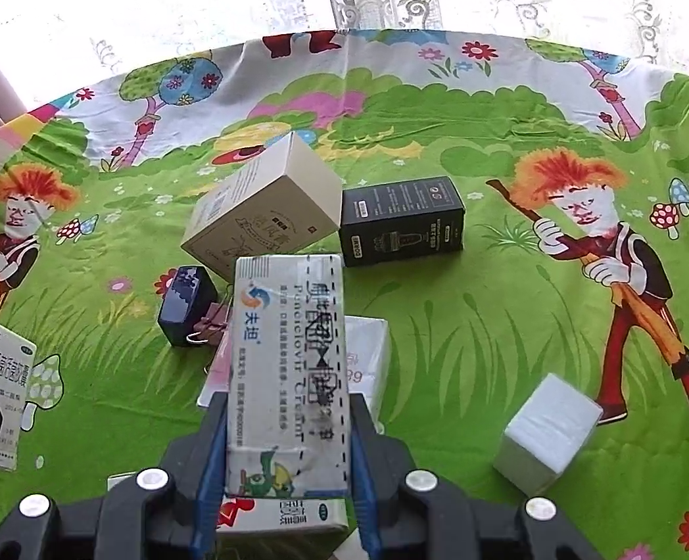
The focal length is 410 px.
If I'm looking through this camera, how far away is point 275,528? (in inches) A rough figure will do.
6 inches
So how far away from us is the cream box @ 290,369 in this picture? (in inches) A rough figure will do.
4 inches
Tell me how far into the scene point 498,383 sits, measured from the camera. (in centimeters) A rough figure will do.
21 centimeters
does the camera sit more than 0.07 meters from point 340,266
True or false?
True
